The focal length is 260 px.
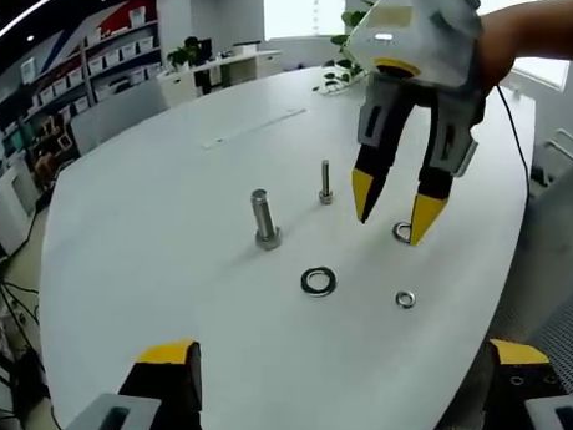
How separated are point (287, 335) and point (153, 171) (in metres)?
0.45

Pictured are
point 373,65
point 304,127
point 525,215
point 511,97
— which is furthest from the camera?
point 511,97

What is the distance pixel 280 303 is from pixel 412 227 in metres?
0.14

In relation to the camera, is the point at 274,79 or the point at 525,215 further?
the point at 274,79

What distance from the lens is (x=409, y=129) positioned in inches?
21.19

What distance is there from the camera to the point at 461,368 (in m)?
0.15

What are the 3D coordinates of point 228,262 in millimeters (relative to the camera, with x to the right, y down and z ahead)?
(-65, 51, 285)

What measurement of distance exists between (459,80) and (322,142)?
39.1 cm

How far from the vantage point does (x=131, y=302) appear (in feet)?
0.83

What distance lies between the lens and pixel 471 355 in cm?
16.1

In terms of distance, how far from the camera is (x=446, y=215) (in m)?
0.30

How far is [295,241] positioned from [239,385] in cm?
16.8

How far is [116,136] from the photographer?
2.664 ft

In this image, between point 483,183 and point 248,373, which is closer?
point 248,373

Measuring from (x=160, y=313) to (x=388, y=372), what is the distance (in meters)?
0.23

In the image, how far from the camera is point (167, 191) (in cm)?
42.6

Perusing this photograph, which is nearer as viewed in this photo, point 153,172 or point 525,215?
point 525,215

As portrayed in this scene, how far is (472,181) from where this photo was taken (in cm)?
36.0

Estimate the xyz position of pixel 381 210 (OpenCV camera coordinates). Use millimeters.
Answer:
(122, -7, 324)

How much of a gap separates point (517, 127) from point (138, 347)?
41.44 inches

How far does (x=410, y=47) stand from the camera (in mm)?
101

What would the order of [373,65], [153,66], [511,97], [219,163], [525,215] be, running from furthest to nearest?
[153,66] → [511,97] → [219,163] → [525,215] → [373,65]

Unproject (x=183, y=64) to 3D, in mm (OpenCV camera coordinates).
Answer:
(-1215, -1666, 2446)
